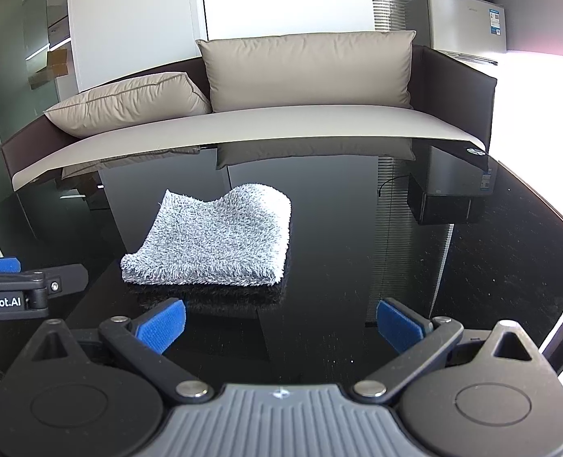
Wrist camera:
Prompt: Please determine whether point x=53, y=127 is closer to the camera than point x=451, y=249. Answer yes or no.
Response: no

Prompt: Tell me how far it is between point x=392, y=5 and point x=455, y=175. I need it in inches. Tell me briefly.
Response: I'd say 72.6 in.

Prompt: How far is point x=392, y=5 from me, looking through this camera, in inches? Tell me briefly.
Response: Maybe 58.8 in.

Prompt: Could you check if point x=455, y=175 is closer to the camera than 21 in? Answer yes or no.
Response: yes

